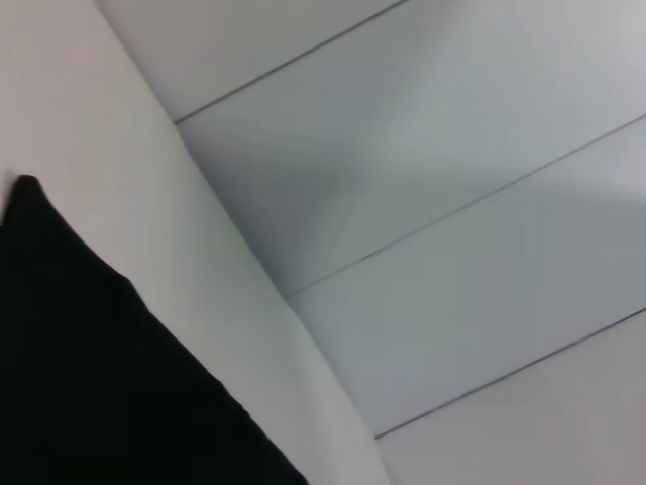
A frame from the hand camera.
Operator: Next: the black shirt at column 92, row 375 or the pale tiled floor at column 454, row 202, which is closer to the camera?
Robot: The black shirt
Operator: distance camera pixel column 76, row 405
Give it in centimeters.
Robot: 32.0 cm
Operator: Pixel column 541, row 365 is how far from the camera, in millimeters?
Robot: 1190 mm
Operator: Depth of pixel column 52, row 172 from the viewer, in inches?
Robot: 17.5 in
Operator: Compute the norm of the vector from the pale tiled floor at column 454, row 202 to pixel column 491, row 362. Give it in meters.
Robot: 0.343 m
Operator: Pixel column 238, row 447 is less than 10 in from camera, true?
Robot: No
